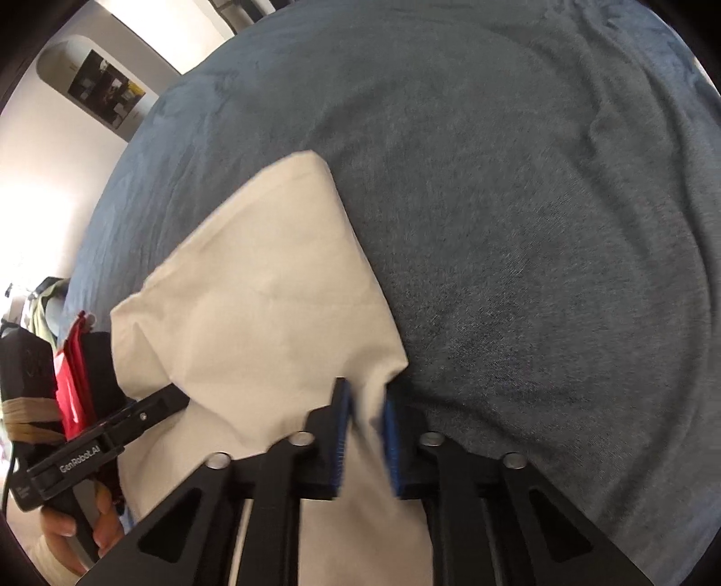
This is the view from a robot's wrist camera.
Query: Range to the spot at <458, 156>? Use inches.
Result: 4.5 in
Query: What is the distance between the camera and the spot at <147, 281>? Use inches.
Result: 6.5 in
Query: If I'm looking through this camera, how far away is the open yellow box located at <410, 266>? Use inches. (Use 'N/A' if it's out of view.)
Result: N/A
